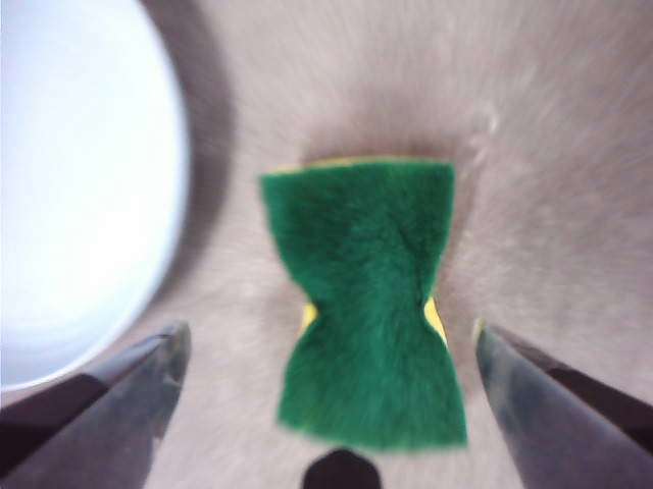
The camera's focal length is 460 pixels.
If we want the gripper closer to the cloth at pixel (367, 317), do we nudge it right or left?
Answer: right
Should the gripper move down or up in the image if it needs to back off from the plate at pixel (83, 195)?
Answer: down
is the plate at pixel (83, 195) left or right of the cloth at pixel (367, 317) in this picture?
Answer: left
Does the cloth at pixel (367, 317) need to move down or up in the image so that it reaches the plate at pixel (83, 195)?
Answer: up
